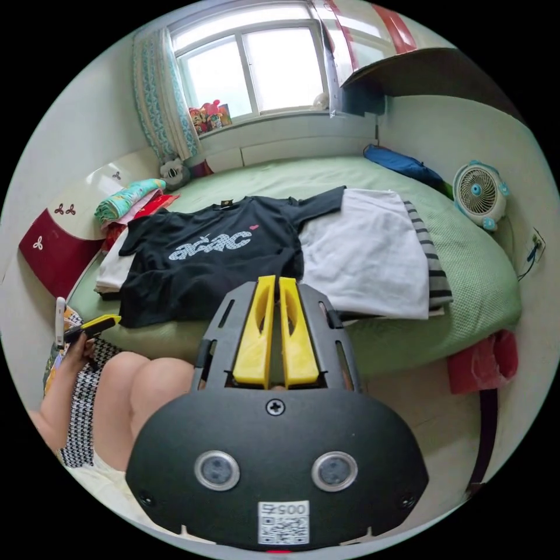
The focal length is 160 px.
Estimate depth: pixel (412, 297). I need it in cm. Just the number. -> 20.6
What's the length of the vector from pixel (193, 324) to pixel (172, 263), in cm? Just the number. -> 25.5
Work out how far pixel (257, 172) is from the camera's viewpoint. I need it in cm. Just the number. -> 105.7
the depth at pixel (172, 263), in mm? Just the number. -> 446
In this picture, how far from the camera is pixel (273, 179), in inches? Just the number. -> 33.0
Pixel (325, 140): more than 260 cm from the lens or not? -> Nope.
